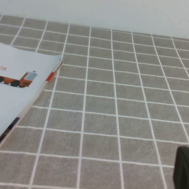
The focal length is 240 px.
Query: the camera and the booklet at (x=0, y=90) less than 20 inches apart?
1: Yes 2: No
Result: 1
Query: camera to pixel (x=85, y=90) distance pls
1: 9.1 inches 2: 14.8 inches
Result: 2
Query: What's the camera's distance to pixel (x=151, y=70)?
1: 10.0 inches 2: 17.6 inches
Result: 2
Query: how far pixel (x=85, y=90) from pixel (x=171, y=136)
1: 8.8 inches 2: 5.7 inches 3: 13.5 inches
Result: 2
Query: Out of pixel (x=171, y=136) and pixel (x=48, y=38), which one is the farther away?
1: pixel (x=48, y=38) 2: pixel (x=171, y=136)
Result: 1
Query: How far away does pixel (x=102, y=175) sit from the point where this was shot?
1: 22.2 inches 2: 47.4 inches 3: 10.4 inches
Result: 3
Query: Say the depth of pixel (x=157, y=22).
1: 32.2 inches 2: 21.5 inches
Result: 2
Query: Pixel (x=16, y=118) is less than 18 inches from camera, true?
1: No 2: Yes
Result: 2
